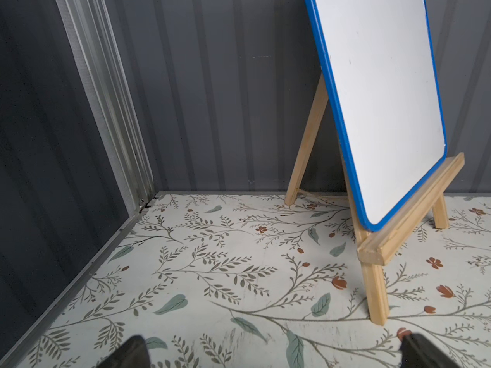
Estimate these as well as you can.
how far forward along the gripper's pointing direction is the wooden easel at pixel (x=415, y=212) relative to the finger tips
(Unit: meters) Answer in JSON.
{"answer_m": 0.140}
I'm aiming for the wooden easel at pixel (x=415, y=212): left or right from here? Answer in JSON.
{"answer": "right"}
